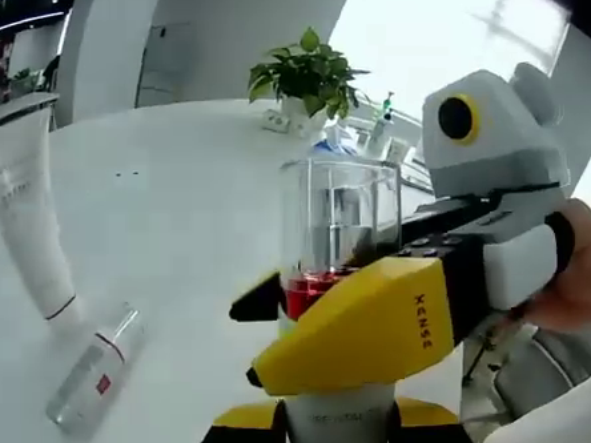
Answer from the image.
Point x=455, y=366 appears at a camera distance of 25 centimeters.
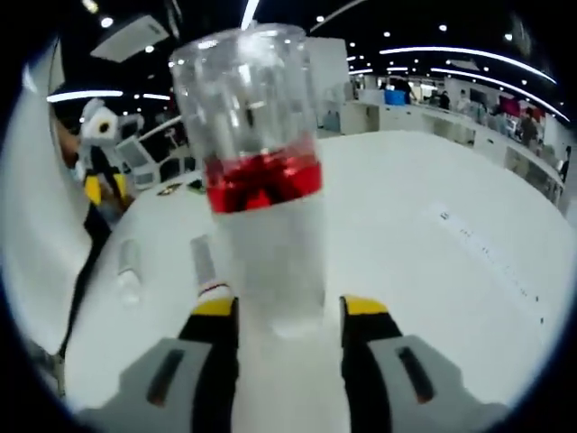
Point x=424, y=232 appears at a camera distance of 19 centimeters.
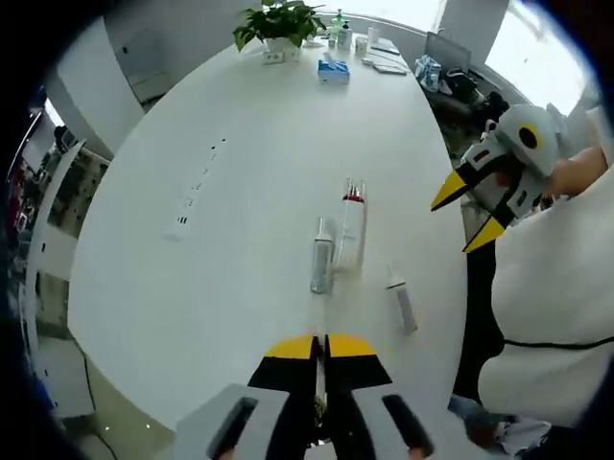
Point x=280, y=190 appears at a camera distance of 37 centimeters.
